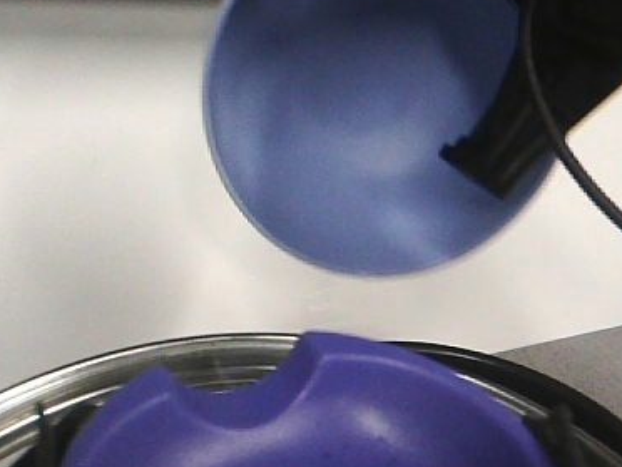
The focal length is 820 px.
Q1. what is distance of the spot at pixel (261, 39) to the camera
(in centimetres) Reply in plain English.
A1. The camera is separated from the spot at pixel (261, 39) by 31.5 centimetres.

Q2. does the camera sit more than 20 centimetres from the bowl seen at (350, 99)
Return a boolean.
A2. True

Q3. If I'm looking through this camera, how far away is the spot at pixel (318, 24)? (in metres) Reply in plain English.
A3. The distance between the lens and the spot at pixel (318, 24) is 0.322 metres.

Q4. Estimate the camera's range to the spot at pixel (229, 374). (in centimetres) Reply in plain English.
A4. The camera is separated from the spot at pixel (229, 374) by 20.2 centimetres.

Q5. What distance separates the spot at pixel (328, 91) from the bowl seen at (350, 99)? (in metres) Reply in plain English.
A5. Straight-line distance, the spot at pixel (328, 91) to the bowl seen at (350, 99): 0.010 metres.

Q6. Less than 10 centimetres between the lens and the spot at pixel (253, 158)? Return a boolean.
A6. False

